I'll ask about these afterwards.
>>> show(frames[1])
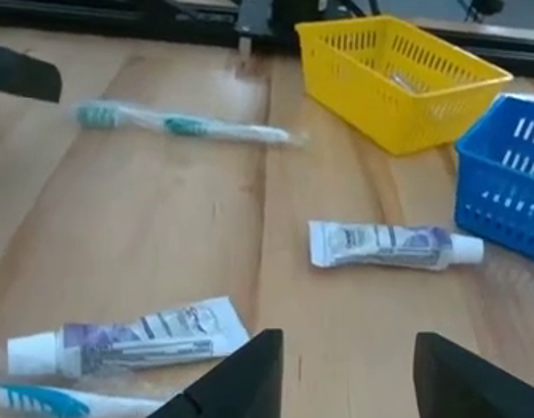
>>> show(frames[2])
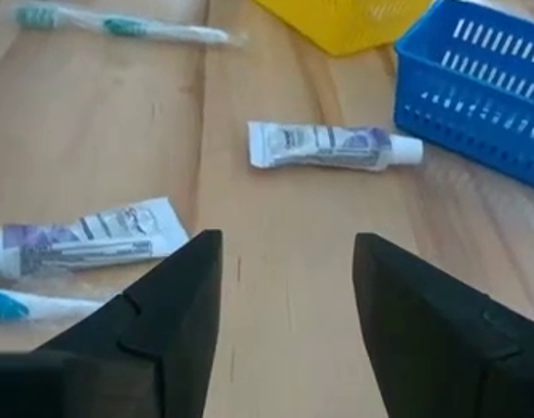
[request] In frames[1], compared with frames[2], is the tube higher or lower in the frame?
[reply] Lower
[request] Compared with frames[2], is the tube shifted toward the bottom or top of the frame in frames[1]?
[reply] Bottom
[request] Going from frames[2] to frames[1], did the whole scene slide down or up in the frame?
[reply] Down
